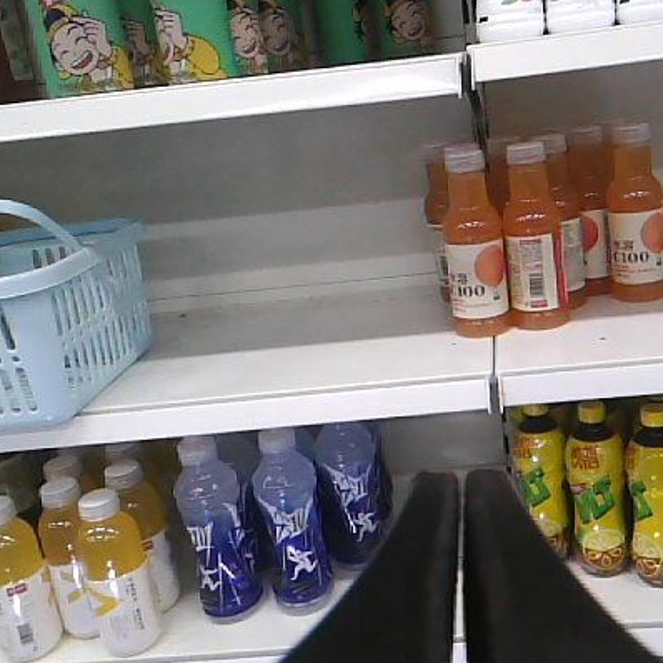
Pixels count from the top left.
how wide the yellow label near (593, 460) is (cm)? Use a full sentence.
From the image, the width of the yellow label near (593, 460) is estimated at 5 cm.
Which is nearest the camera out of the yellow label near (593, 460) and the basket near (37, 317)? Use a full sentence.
Comparing the yellow label near (593, 460) with the basket near (37, 317), the nearer to the camera is the basket.
